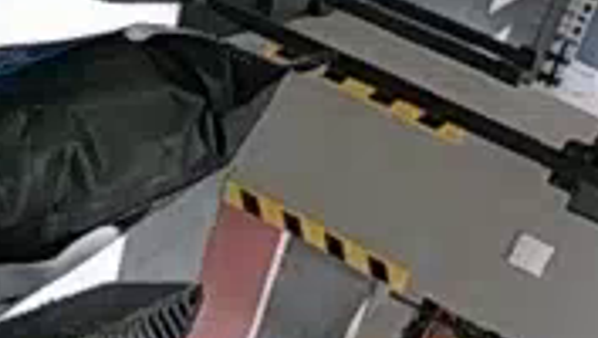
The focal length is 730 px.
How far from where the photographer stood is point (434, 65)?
2.625 m

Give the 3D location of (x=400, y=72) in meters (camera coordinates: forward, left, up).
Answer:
(2.536, -0.358, 0.337)

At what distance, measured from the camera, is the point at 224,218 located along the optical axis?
3.462 metres

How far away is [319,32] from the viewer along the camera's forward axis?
8.860 feet

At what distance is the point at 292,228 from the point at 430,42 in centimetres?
87.3

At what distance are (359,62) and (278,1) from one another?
0.860m

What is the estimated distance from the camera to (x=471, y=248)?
2.456m

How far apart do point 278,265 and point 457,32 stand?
6.956 feet

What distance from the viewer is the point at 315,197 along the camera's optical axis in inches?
105.09

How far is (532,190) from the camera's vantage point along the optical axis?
7.549 ft

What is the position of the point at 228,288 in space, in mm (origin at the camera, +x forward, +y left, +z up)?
(3809, 329, -596)

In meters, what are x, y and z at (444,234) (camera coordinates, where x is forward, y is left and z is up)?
(2.488, -0.503, -0.228)

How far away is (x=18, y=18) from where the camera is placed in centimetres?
46.4

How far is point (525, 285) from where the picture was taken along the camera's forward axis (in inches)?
94.68

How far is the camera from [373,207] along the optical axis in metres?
2.576
